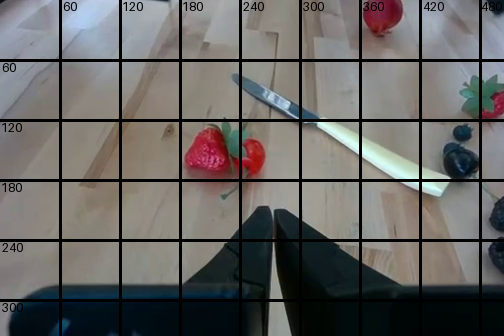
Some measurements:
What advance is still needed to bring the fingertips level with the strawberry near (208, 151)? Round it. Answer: Looking down the gripper's axis, the fingertips are behind the strawberry near (208, 151) by 11 cm.
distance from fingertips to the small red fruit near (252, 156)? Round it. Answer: The small red fruit near (252, 156) lies roughly 12 cm from the fingertips.
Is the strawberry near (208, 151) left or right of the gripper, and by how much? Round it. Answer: The TCP must translate sideways to align with the strawberry near (208, 151), by 4 cm left.
